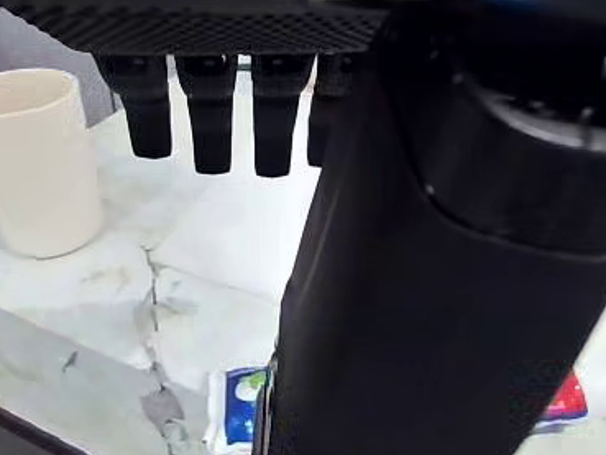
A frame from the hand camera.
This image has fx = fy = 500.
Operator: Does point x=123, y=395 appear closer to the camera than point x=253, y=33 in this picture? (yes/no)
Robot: No.
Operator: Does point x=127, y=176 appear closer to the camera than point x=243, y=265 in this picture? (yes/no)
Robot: No.
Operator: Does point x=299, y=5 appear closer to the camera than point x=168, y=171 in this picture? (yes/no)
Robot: Yes.
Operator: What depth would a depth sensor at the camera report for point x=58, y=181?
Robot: Approx. 31.6 cm.
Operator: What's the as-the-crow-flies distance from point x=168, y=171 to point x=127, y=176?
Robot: Approx. 4.0 cm.
